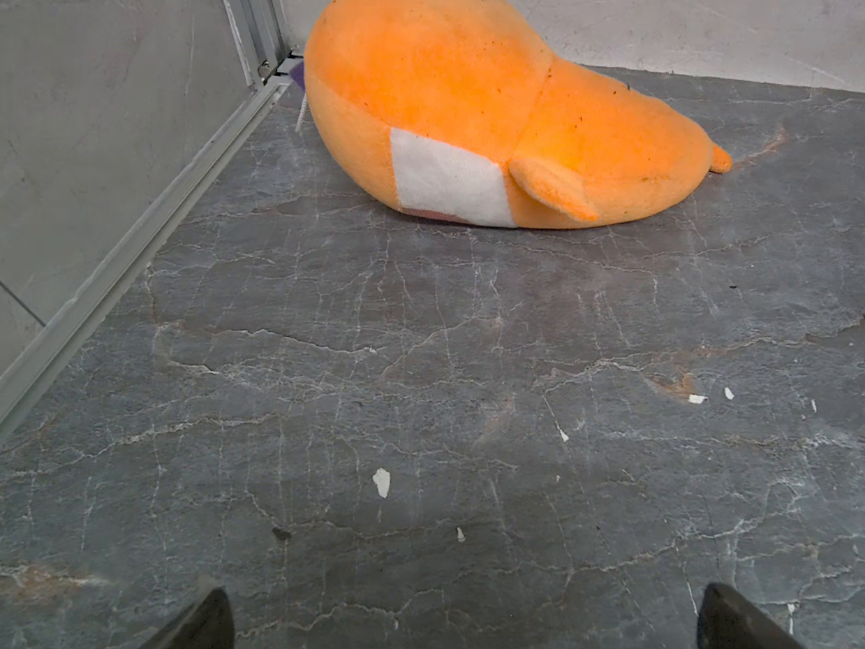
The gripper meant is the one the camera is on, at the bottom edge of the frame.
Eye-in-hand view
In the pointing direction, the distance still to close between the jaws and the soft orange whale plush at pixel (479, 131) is 0.15 m.
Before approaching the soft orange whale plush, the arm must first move 0.01 m to the right and 0.08 m up.
